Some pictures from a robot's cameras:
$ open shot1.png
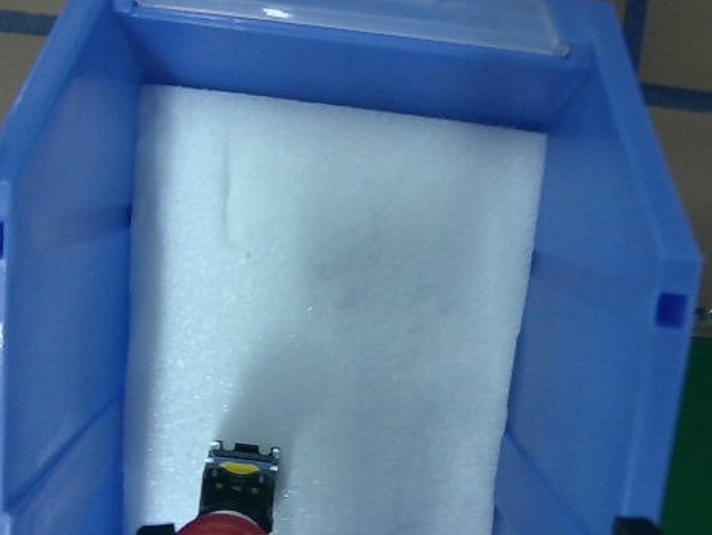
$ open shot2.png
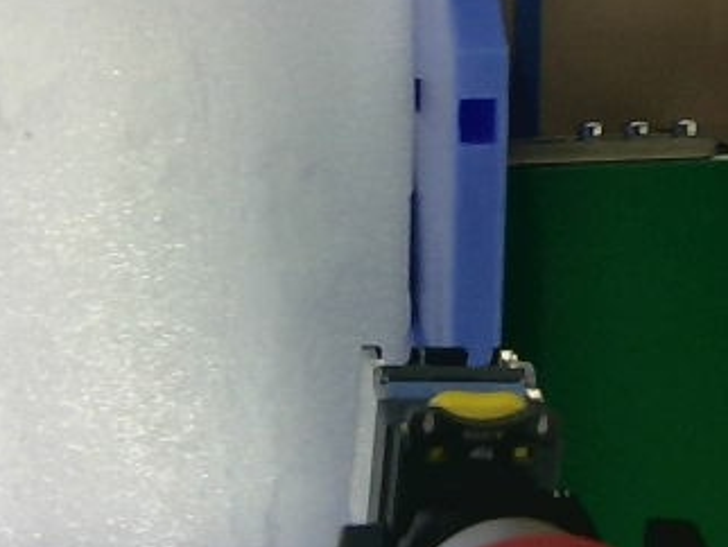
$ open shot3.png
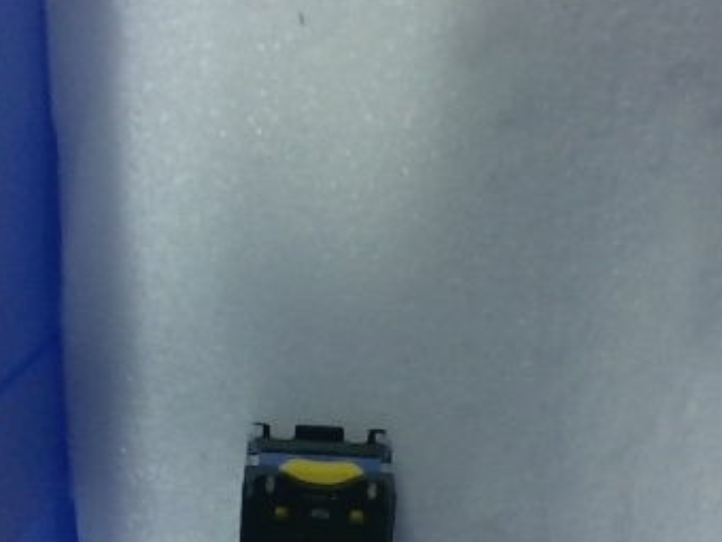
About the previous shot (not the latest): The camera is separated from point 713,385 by thirty-two centimetres.
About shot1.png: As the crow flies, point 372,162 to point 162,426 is fifteen centimetres.
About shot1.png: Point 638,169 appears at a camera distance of twenty-two centimetres.
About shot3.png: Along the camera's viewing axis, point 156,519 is twenty-one centimetres out.
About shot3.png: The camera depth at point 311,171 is twenty centimetres.
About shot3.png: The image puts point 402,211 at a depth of twenty-one centimetres.
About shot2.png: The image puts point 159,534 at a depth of thirty-seven centimetres.
